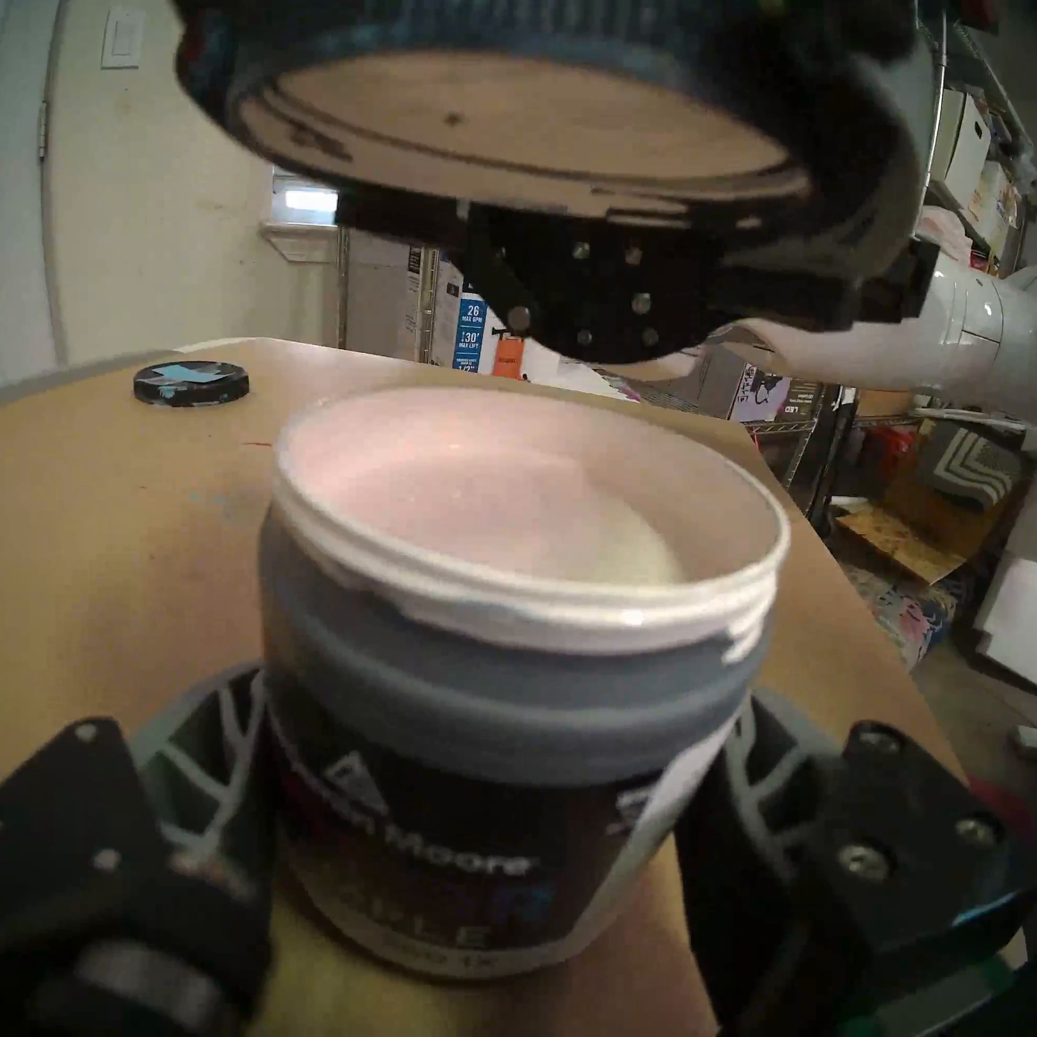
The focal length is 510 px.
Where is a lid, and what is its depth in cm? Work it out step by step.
Position in the image: (180, 383)
Opposite edges: (133, 385), (248, 381)
Size in pixels = √((248 - 133)² + (385 - 381)²) = 115 px
Physical size ≈ 6.9 cm
Depth = focal length · physical size / size in pixels = 510 · 6.9 / 115 = 30.6 cm
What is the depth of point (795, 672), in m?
0.154
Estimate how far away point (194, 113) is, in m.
0.754
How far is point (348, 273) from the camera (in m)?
0.993
